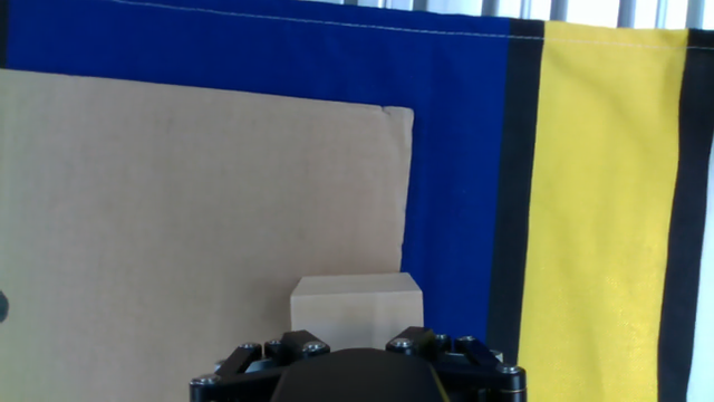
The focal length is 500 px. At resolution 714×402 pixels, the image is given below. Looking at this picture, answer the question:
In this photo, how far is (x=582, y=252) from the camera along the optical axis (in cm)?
29.1

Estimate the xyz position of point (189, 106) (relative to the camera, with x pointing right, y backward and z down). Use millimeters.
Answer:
(-97, -284, -57)

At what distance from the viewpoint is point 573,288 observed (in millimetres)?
291

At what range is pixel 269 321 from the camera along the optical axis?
0.29m

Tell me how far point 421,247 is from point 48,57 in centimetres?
23.7

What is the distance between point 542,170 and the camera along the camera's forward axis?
0.29 meters

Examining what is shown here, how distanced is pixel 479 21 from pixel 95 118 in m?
0.22

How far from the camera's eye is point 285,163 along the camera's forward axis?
0.28m

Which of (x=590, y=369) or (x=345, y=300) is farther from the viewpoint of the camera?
(x=590, y=369)

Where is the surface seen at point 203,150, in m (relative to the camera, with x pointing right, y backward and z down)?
(-0.089, -0.284, -0.033)

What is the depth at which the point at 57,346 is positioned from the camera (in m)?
0.28

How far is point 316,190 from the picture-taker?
0.936ft

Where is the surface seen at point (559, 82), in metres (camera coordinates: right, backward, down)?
(0.113, -0.288, -0.072)

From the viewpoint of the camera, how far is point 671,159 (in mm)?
289

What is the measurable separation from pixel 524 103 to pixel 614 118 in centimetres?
5.1

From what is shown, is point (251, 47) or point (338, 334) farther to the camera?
point (251, 47)

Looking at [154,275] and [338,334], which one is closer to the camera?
[338,334]

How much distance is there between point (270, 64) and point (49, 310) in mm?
187

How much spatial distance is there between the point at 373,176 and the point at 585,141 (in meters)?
0.12

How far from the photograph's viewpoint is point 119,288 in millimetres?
285
